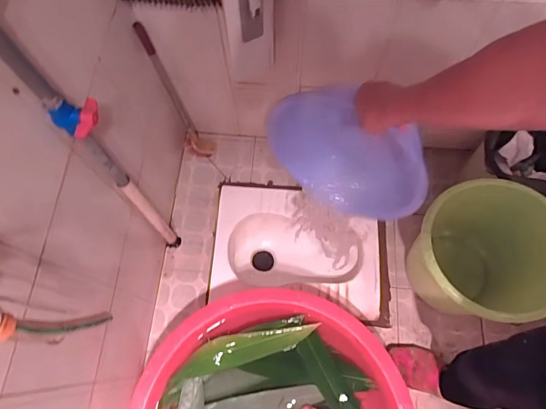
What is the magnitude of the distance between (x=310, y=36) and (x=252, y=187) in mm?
526

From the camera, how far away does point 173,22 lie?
3.009ft

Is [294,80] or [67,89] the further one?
[294,80]

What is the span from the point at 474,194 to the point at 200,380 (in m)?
0.836

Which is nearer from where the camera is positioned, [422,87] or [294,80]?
[422,87]

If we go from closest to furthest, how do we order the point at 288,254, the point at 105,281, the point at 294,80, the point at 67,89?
the point at 67,89
the point at 105,281
the point at 294,80
the point at 288,254

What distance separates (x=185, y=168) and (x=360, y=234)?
609 millimetres

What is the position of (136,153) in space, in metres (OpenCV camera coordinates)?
(-0.330, -0.123, 0.936)

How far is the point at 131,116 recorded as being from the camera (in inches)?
34.86

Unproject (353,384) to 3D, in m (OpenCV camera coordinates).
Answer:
(0.208, 0.465, 0.997)

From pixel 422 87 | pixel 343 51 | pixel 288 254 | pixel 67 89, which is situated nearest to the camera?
pixel 422 87

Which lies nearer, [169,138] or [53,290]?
[53,290]

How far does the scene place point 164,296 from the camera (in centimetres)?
116.6

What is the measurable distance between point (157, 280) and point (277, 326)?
1.195 ft

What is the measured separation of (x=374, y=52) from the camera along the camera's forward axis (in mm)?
955

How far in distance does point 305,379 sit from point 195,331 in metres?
0.317

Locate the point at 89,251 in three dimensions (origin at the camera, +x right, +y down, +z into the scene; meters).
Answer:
(-0.369, 0.094, 0.776)

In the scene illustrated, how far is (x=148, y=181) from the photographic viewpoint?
103.1 centimetres

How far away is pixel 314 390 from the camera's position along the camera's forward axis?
100.9 cm

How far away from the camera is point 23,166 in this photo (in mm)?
573

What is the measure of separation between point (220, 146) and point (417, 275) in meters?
0.745

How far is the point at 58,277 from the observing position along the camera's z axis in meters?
0.672

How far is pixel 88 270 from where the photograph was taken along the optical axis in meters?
0.774
